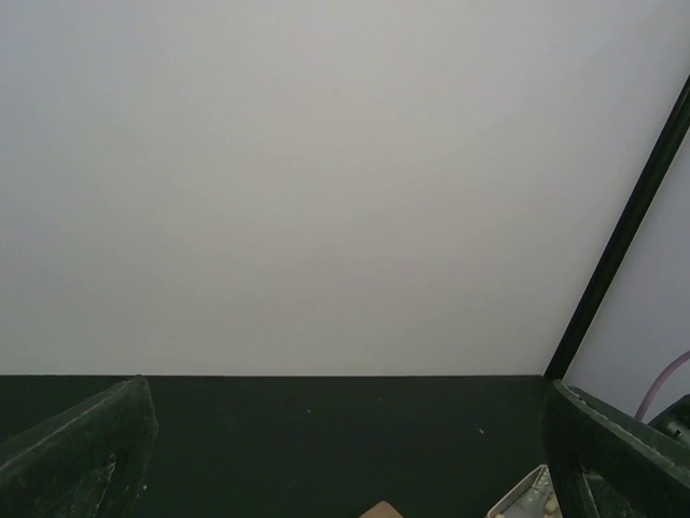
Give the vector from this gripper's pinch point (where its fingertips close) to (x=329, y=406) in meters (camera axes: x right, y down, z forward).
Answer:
(-0.028, 0.195, 0.575)

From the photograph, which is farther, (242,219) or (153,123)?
(242,219)

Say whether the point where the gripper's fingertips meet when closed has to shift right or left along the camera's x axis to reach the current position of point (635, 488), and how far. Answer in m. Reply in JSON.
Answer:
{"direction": "right", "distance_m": 0.045}

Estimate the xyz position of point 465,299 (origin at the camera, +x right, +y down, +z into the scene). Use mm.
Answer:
(230, 72, 821)

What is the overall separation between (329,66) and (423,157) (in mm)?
200

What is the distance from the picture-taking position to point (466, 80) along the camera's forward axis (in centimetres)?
63.5

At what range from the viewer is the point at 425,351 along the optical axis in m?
0.84

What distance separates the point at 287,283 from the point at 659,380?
28.54 inches

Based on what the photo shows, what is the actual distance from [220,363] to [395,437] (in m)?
0.30

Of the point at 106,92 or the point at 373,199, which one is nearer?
the point at 106,92

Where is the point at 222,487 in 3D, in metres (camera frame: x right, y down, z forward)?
(-0.144, 0.261, 0.488)

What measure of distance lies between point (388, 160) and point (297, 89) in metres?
0.17

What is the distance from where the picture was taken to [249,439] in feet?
1.85

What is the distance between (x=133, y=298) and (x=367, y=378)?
0.41m

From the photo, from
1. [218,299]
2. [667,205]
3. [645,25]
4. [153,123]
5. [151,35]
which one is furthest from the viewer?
[667,205]

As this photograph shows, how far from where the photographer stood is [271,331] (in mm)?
705

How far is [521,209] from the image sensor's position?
0.78 meters

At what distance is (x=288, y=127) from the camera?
0.58 metres

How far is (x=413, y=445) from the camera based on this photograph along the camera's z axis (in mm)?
636

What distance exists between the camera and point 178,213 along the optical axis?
0.58m

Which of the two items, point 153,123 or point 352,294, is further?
point 352,294

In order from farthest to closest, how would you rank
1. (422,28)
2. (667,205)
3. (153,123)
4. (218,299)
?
(667,205), (218,299), (422,28), (153,123)

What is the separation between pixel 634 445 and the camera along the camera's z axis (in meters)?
0.07

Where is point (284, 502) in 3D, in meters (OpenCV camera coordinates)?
(-0.073, 0.279, 0.489)

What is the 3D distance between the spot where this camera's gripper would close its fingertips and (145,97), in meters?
0.53

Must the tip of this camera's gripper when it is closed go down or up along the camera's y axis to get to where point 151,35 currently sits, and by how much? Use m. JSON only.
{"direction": "up", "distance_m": 0.295}

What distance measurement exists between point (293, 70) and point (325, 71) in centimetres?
4.3
